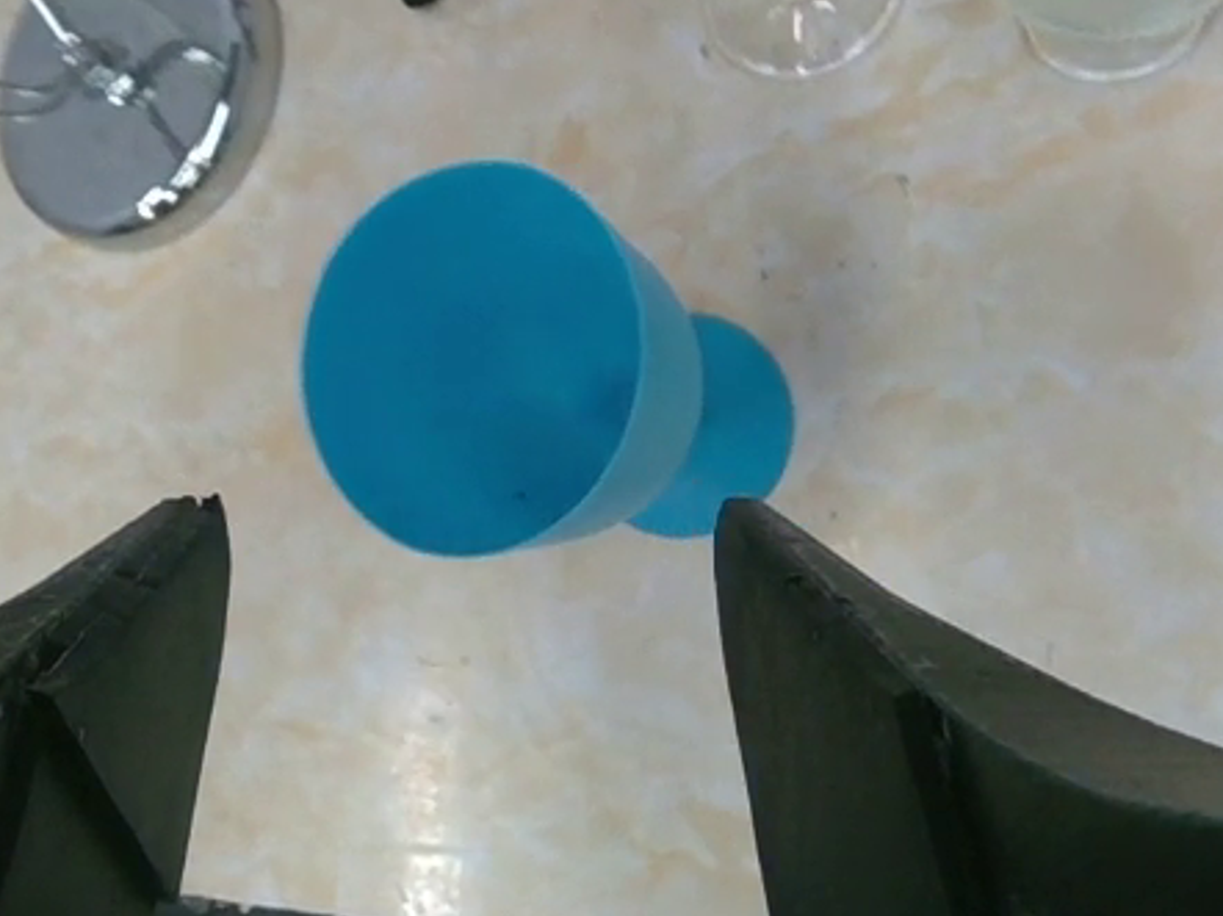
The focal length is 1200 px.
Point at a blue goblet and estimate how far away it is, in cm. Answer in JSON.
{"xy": [480, 427], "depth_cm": 27.7}
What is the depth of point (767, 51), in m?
0.41
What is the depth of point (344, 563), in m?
0.45
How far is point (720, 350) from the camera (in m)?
0.39
